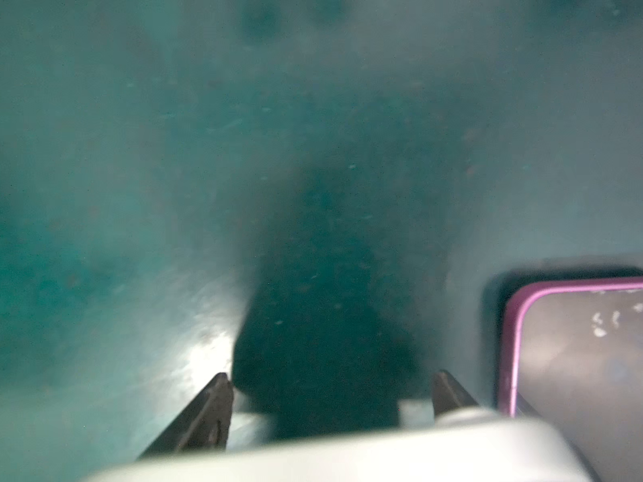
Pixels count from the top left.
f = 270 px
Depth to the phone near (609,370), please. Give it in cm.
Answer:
10.4 cm from the camera.
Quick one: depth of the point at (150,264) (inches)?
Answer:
Depth: 3.9 in.
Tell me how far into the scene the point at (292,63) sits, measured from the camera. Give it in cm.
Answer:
8.8 cm or so.
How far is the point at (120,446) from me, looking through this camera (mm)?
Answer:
Somewhere near 109 mm.
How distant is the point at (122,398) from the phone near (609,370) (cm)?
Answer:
About 18.8 cm, straight-line.
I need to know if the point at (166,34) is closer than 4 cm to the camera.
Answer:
No
